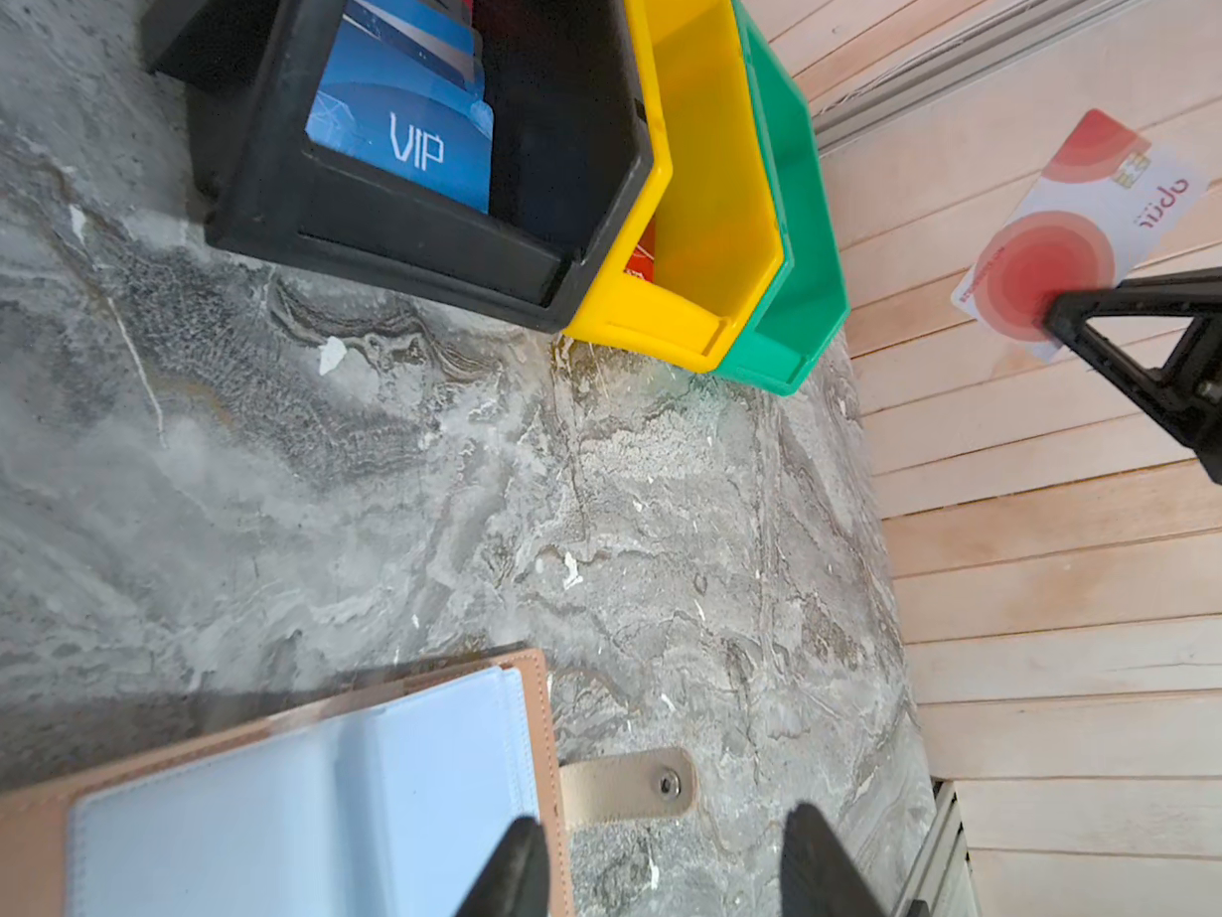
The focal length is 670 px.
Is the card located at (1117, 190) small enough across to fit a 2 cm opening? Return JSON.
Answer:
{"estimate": false}
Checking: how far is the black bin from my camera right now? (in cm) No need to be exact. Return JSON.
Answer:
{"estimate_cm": 15}
